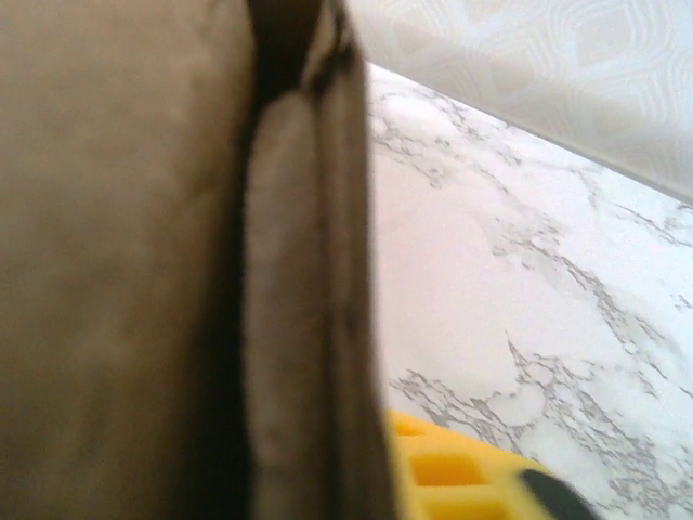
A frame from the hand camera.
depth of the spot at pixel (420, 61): 26.2 centimeters
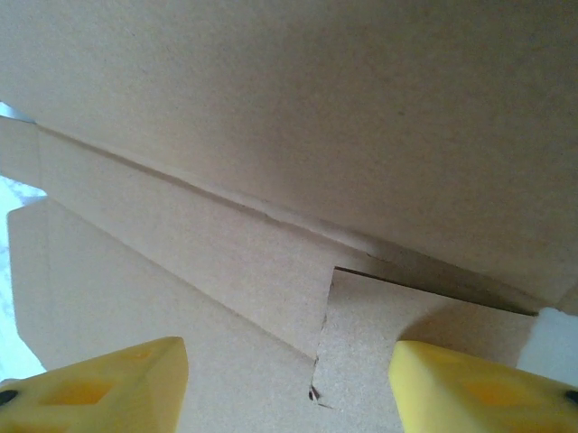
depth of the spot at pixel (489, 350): 8.4 centimeters
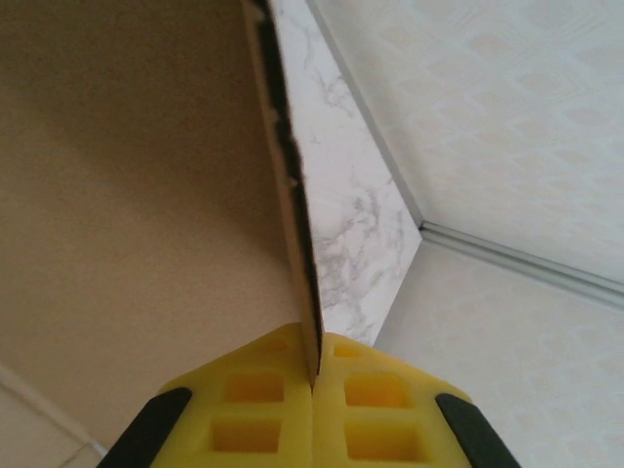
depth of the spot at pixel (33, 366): 14.0 centimeters
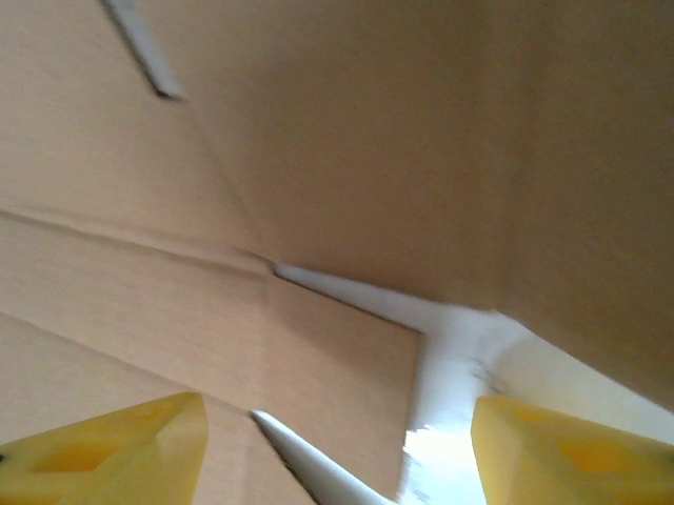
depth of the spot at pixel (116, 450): 6.6 centimeters
